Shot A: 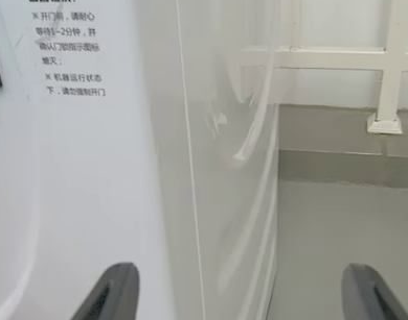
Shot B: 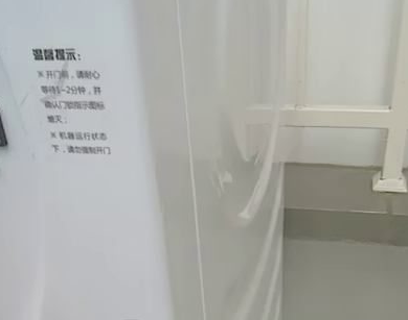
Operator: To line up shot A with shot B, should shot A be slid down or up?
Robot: down
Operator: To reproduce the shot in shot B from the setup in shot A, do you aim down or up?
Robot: up
